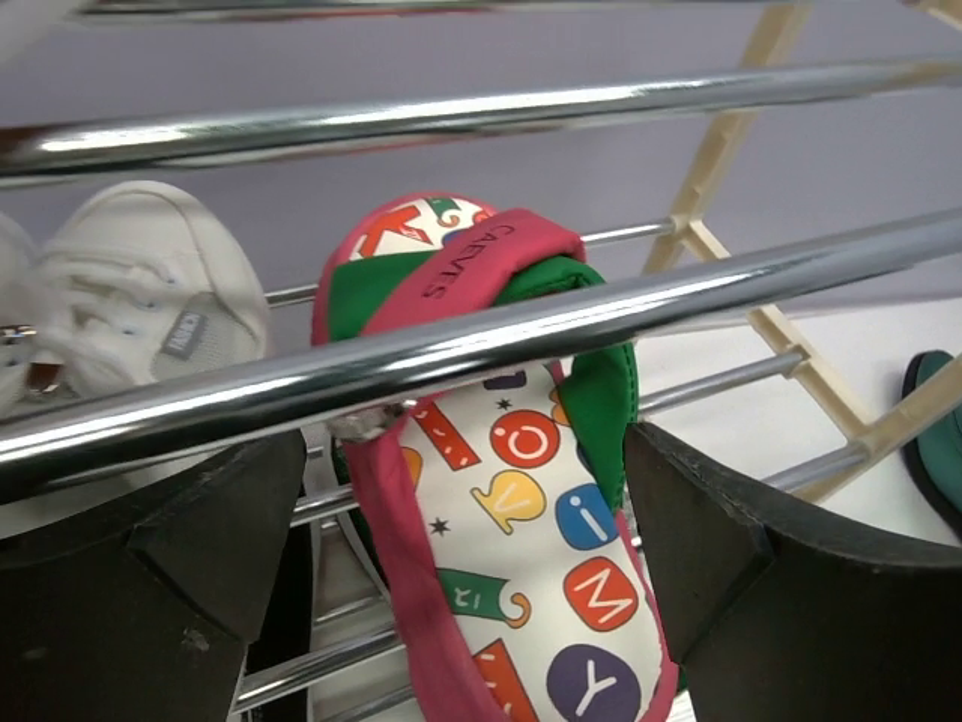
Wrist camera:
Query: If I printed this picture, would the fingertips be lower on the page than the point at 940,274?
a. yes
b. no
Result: a
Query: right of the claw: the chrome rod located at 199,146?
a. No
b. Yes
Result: a
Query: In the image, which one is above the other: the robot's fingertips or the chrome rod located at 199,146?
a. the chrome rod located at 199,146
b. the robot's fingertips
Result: a
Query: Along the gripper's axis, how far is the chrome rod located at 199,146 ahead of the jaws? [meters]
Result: 0.010 m
